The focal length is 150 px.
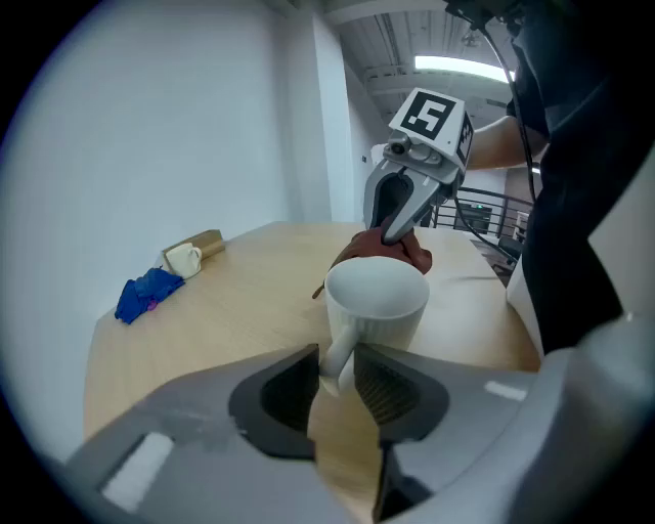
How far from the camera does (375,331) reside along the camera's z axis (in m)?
0.106

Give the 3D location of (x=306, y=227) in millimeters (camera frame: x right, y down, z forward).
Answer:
(-109, -163, 700)

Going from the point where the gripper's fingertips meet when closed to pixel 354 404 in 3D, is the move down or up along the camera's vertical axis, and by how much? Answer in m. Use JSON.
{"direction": "down", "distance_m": 0.081}

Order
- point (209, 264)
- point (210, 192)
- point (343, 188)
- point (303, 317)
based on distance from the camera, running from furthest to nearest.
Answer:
point (343, 188) → point (210, 192) → point (209, 264) → point (303, 317)

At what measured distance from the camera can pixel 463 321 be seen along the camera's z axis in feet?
0.558

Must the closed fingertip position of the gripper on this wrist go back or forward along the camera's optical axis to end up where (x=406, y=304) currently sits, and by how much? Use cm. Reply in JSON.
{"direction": "forward", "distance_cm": 2.8}

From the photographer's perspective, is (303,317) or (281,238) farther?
(281,238)

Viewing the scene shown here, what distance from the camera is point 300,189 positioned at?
1.082 metres

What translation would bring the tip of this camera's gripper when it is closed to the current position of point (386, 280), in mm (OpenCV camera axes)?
(49, -35, 41)

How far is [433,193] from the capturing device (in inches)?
5.93

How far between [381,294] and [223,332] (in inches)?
9.50

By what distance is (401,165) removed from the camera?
17.2 centimetres

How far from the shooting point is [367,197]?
0.206m

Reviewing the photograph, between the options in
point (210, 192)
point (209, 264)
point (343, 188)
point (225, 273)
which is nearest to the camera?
point (225, 273)

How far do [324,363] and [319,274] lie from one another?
23.7 cm

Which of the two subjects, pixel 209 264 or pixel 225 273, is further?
pixel 209 264

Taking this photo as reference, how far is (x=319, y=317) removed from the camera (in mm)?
222

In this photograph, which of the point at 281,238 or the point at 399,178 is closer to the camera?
the point at 399,178

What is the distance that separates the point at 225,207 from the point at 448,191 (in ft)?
2.812

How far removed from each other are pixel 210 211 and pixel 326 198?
0.728 m

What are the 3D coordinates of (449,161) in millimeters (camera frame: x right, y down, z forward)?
(135, -115, 129)

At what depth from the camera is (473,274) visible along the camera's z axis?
10.20 inches

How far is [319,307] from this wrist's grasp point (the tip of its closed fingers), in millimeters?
135

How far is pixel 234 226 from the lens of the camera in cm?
72.8

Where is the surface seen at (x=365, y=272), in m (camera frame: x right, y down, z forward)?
(0.036, 0.010, 0.154)

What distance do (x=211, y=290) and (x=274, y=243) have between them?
292 mm
